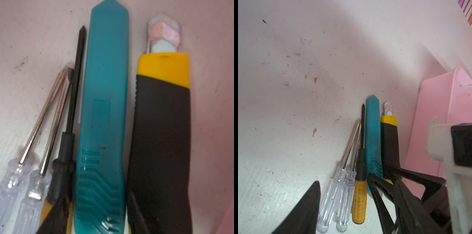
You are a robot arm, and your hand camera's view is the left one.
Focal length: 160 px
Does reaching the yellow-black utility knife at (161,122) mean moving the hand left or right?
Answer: Right.
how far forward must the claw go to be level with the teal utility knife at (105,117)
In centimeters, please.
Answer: 2.5 cm.
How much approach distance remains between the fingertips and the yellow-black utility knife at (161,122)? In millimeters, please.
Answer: 19 mm.
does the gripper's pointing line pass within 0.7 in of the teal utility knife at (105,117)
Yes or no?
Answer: No.
